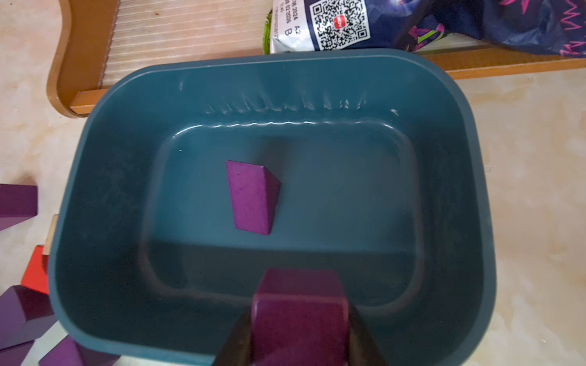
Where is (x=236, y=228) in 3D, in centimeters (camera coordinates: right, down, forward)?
(-4.4, 3.3, 21.2)

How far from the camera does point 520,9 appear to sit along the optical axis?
0.145 metres

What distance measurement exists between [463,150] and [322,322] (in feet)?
0.385

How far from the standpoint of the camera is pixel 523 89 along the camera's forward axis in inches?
7.90

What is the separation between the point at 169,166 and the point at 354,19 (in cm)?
18.4

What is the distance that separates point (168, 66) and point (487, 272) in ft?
0.719

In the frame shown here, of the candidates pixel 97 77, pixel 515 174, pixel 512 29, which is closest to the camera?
pixel 512 29

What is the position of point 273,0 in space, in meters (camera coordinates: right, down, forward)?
(-0.014, -0.125, 0.189)

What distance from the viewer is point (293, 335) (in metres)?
0.080

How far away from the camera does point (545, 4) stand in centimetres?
14.4

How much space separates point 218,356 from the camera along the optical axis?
0.075 meters

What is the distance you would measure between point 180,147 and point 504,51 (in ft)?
0.870

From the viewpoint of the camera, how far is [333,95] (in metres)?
0.190

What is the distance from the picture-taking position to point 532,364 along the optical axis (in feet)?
0.539

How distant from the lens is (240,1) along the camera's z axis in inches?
10.59

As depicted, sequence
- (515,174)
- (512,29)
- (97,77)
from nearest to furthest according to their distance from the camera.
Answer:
(512,29), (515,174), (97,77)

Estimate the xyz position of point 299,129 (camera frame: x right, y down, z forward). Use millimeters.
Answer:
(6, -43, 220)

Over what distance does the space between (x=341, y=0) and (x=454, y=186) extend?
0.403ft

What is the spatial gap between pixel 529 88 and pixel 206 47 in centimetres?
28.5

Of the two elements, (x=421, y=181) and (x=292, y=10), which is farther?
(x=421, y=181)

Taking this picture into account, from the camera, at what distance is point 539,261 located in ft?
0.574

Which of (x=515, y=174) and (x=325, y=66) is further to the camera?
(x=515, y=174)

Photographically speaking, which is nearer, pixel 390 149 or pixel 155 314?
pixel 155 314
